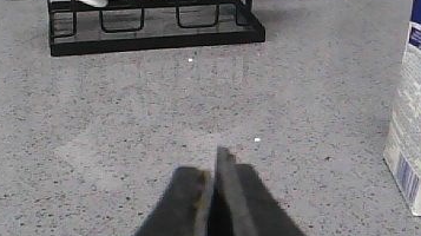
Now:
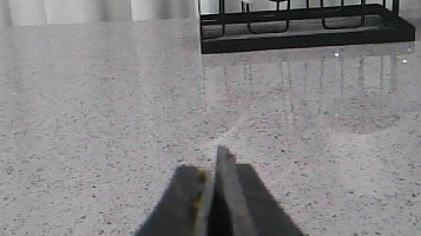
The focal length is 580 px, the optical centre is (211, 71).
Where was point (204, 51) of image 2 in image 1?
[54, 53]
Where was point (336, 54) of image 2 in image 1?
[190, 57]
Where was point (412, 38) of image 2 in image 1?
[262, 39]
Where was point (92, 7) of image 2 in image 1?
out of view
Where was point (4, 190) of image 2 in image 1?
out of view
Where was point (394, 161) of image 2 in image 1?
hidden
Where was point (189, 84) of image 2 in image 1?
[33, 101]
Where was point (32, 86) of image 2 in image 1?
out of view
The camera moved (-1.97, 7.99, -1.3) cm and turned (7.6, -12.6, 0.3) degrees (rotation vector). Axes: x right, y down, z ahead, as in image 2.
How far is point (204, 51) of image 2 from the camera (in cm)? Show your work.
In image 1: (54, 53)
Lens distortion: small
With the camera's turn undone = (54, 53) rotated by (-7.6, 12.6, -0.3) degrees = (185, 130)
Disparity in y = 130 - 51 = 79 px
Pixels from centre = 130 - 71 = 59 px
Depth = (focal length * move down - pixels from centre * move ahead) / disparity = (580 * 7.99 - 59 * (-1.3)) / 79 = (4634.2 - (-76.7)) / 79 = 4710.9 / 79 = 59.6 cm
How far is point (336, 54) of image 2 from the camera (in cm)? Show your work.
In image 1: (190, 57)
Lens distortion: small
With the camera's turn undone = (190, 57) rotated by (-7.6, 12.6, -0.3) degrees = (319, 135)
Disparity in y = 135 - 54 = 81 px
Pixels from centre = 135 - 71 = 64 px
Depth = (focal length * move down - pixels from centre * move ahead) / disparity = (580 * 7.99 - 64 * (-1.3)) / 81 = (4634.2 - (-83.2)) / 81 = 4717.4 / 81 = 58.2 cm
